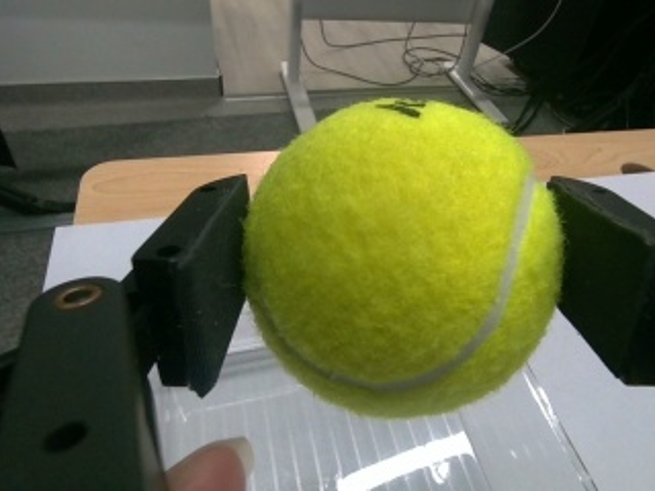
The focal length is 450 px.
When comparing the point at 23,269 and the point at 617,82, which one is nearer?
the point at 23,269

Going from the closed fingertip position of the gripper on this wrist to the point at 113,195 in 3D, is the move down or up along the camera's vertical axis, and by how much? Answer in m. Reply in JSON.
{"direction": "up", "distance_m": 0.036}

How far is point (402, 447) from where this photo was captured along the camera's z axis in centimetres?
22.4

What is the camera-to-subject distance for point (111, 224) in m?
0.321

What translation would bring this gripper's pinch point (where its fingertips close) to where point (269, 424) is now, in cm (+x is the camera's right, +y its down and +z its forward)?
(-4.4, 9.5, 12.0)

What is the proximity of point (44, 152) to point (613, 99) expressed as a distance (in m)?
1.874

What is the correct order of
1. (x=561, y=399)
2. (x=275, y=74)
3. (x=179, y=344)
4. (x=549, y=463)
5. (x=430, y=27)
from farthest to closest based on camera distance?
(x=430, y=27) → (x=275, y=74) → (x=561, y=399) → (x=549, y=463) → (x=179, y=344)

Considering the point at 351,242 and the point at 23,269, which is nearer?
the point at 351,242

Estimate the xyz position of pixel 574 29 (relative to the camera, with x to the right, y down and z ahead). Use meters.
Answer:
(0.962, -0.844, 1.643)

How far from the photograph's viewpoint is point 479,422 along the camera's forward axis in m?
0.235

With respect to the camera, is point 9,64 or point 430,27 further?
point 430,27

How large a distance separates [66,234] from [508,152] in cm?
31.4

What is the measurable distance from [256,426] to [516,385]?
14.8cm

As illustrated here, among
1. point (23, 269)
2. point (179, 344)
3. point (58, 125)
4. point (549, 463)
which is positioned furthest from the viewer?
point (58, 125)

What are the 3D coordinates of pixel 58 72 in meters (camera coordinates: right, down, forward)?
(-0.918, -0.594, 1.607)

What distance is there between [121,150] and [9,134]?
33.9 centimetres

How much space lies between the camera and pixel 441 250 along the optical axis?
0.060 metres

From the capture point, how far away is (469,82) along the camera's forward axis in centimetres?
201.8

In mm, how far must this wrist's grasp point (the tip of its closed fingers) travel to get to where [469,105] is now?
2018

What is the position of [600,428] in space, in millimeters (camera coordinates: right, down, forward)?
(155, 104, 237)

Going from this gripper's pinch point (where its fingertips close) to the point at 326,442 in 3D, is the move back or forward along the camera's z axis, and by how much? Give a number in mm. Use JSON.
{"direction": "forward", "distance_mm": 116}

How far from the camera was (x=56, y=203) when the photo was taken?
1.249 meters

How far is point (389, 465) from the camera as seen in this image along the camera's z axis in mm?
218

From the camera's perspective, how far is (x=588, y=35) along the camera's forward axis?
1.591 m

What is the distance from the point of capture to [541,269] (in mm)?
67

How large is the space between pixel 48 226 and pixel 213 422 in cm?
120.8

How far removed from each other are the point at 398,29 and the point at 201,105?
134.2 cm
